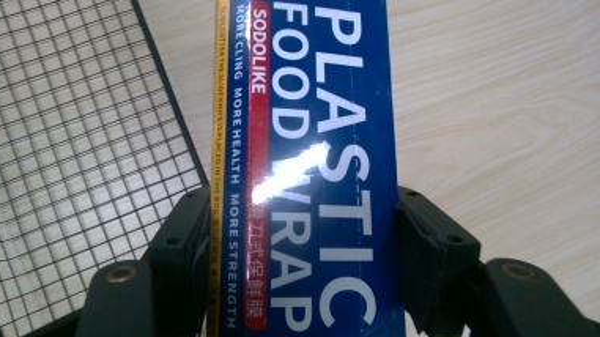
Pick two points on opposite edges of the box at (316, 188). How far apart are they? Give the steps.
Real span ~ 4.1 cm
Opposite edges: (213, 188), (396, 188)
Span in pixels = 396 - 213 = 183 px
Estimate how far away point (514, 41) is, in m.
0.279
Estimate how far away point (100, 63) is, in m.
0.248
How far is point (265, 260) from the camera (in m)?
0.070
